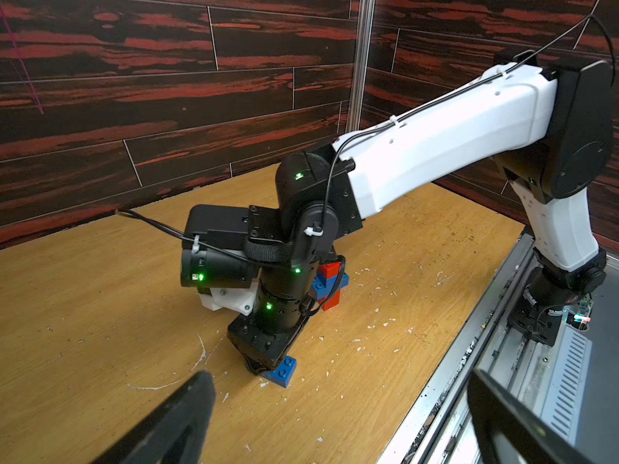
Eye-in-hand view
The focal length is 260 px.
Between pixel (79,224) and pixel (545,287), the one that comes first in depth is pixel (545,287).
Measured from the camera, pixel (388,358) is 39 cm away.
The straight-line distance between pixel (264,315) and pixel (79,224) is 56 cm.
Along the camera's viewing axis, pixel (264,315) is 29 cm out.
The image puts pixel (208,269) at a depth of 23 cm.
